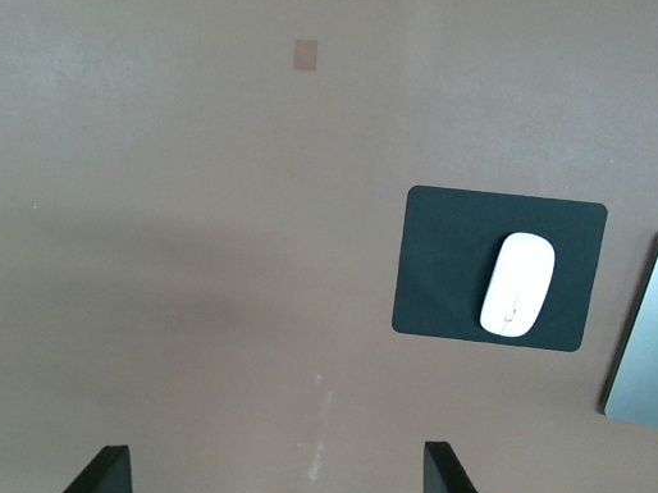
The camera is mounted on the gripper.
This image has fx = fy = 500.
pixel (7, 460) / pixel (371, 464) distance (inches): 18.2
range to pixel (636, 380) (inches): 21.2
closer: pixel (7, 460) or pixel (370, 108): pixel (370, 108)
